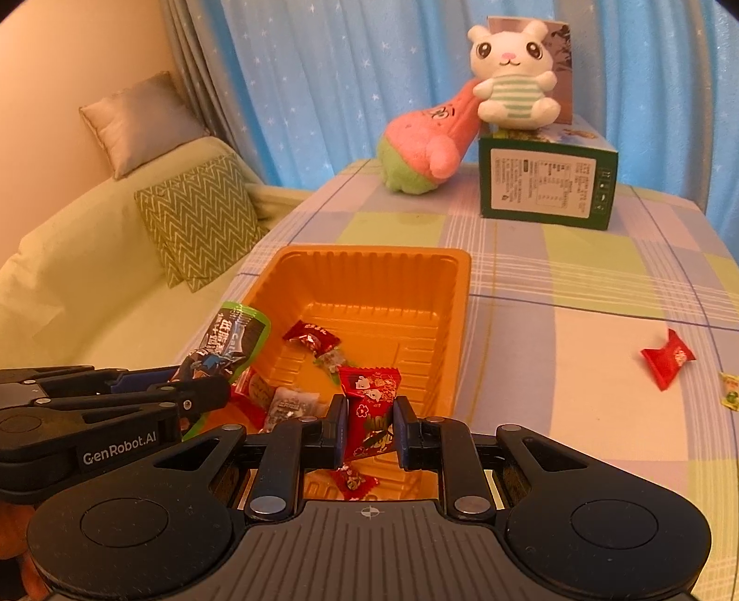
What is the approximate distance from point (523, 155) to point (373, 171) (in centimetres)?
36.4

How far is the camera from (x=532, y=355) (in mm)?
306

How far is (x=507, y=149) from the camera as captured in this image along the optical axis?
1.375 feet

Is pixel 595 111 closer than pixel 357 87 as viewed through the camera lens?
Yes

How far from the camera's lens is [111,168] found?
3.411 feet

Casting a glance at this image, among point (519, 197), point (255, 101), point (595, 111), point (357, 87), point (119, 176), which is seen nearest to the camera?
point (519, 197)

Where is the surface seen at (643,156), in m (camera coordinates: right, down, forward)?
(0.628, -0.345, 0.570)

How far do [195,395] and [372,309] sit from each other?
0.250 metres

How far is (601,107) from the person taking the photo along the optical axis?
0.504 meters

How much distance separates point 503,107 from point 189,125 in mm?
1290

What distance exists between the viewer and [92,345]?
98.0 cm

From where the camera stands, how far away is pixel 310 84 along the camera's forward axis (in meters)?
0.977

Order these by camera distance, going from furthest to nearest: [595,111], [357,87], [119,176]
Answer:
[119,176] > [357,87] > [595,111]

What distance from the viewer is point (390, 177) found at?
1.912 feet

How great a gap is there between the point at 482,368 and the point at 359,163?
607 millimetres

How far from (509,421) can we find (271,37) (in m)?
1.280

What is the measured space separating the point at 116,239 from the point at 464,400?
1226mm

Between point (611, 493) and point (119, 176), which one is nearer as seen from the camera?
point (611, 493)

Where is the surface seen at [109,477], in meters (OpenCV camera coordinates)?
(-0.056, 0.037, 0.052)

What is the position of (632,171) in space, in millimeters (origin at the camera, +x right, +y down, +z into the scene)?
(616, -315, 608)

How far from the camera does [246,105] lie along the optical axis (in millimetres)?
1190

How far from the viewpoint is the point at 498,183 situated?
1.493 feet
